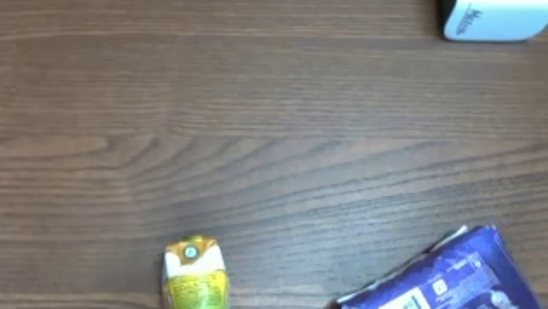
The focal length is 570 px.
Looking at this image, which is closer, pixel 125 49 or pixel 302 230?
pixel 302 230

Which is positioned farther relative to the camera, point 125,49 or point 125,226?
point 125,49

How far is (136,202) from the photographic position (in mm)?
443

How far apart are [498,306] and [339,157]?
16.9cm

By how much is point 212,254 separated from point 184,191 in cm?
8.1

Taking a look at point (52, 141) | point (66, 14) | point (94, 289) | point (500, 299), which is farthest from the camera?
point (66, 14)

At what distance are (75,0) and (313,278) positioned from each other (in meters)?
0.302

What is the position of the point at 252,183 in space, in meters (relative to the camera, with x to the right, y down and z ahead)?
(-0.017, 0.024, 0.452)

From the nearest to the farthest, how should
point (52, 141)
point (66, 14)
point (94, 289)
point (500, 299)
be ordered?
point (500, 299), point (94, 289), point (52, 141), point (66, 14)

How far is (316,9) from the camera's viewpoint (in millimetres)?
499

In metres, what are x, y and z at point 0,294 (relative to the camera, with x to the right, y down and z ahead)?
(-0.203, 0.104, 0.417)

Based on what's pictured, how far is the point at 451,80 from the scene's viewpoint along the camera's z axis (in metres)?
0.488

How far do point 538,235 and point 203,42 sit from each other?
0.321 m

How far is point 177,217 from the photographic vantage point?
17.36 inches

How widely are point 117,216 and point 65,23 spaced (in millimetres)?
168

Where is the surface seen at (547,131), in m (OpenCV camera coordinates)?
(0.236, -0.020, 0.480)

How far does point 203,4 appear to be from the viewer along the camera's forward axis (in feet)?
1.620

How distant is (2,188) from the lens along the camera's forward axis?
440 mm

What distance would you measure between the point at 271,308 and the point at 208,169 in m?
0.120

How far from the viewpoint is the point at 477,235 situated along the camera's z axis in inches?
15.22

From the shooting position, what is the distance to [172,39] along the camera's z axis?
0.483m

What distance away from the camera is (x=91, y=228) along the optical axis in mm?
435

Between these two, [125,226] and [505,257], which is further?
[125,226]
